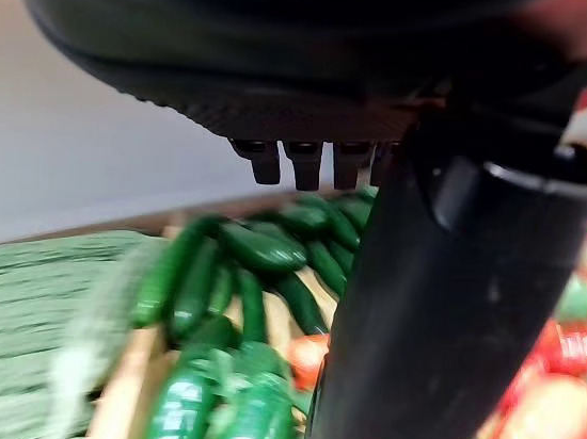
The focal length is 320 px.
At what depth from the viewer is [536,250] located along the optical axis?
45 mm

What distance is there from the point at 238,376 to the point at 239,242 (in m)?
0.182

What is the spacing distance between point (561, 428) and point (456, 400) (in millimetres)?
141

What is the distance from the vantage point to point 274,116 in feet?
0.231

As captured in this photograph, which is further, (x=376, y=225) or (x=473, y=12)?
(x=376, y=225)

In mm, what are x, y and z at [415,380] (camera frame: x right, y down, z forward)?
(24, 32, 61)

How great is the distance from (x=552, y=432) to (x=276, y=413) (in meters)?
0.140

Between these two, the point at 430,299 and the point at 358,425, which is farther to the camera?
the point at 358,425

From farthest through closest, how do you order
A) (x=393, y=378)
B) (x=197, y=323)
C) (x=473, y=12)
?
(x=197, y=323) > (x=393, y=378) > (x=473, y=12)

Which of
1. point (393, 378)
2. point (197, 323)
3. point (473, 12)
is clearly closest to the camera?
point (473, 12)

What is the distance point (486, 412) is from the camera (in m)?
0.062

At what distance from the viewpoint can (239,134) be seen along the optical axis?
0.088 meters

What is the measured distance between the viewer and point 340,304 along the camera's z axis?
0.259 feet

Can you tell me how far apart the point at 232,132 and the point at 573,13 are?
0.237 ft

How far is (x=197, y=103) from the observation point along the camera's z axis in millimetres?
68

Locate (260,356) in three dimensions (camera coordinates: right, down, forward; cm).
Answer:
(-2.2, 9.7, 23.4)

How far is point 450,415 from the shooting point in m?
0.063

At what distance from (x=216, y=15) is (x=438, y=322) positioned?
0.058m

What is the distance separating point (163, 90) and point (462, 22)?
0.050 m

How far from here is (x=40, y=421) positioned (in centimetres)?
21.5

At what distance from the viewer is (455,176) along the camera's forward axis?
0.047 m

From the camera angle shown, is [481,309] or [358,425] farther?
[358,425]

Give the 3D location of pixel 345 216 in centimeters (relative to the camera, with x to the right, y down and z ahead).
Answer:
(7.0, -0.4, 42.8)
